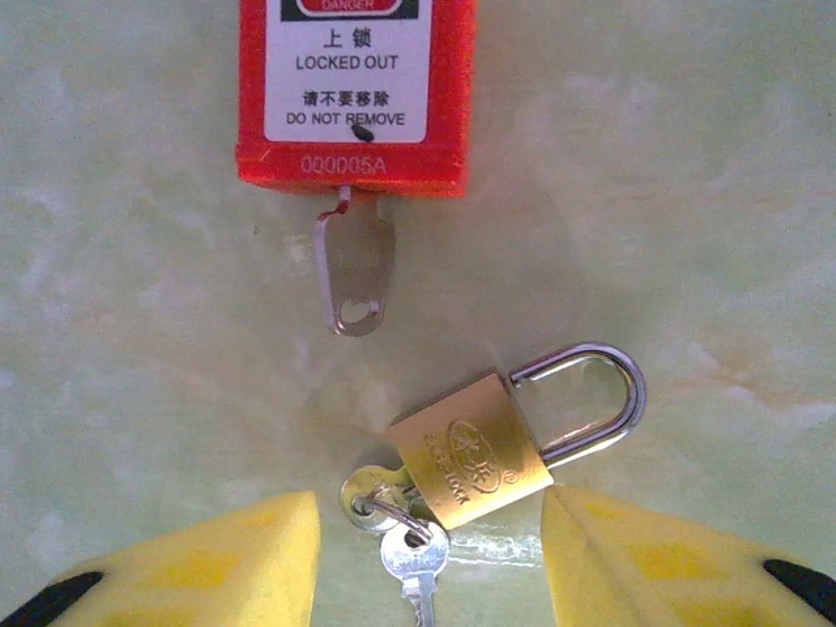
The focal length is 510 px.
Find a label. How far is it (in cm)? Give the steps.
Pixel: (346, 68)
Endpoints: (265, 69), (428, 72)
Size in pixels = √((428 - 265)² + (72 - 69)²) = 163 px
Physical size ≈ 2.7 cm
Depth = focal length · physical size / size in pixels = 510 · 2.7 / 163 = 8.4 cm
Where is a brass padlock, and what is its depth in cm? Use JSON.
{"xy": [472, 457], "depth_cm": 9.8}
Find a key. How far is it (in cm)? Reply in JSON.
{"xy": [413, 564], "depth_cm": 11.4}
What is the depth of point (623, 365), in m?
0.101
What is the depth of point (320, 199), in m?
0.106
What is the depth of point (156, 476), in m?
0.120
